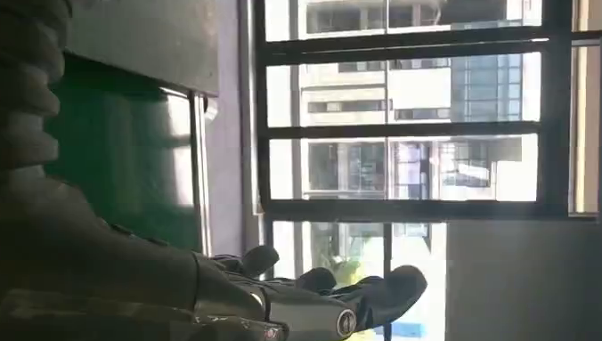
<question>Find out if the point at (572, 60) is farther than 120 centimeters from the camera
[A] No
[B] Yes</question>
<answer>[B] Yes</answer>
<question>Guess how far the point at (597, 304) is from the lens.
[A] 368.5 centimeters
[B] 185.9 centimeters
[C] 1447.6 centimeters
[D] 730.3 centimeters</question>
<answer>[B] 185.9 centimeters</answer>
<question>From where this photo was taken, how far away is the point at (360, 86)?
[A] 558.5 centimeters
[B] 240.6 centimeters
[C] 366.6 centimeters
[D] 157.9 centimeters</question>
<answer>[B] 240.6 centimeters</answer>
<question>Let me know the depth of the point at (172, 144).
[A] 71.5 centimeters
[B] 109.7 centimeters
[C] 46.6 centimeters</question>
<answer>[A] 71.5 centimeters</answer>
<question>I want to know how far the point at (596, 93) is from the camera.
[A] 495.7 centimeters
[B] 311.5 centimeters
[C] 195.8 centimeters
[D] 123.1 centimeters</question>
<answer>[C] 195.8 centimeters</answer>
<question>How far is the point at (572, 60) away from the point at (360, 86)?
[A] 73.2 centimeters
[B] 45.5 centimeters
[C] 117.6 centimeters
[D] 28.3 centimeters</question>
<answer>[C] 117.6 centimeters</answer>
